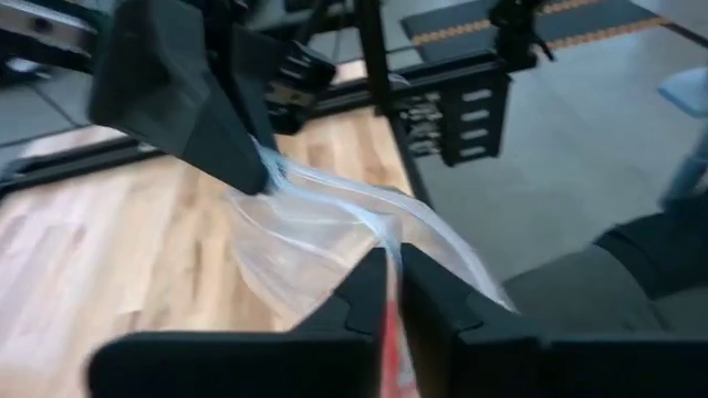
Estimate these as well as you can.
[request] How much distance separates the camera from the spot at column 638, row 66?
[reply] 2.01 metres.
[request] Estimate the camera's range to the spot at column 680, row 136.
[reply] 1.61 metres.
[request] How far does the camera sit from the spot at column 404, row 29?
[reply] 2.81 metres.
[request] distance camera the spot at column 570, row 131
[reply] 1.75 metres.
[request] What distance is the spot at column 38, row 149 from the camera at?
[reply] 0.74 metres.
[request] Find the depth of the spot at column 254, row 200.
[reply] 0.14 metres.
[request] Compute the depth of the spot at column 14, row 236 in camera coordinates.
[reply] 0.58 metres.
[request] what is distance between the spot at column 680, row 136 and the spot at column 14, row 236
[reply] 2.30 metres.
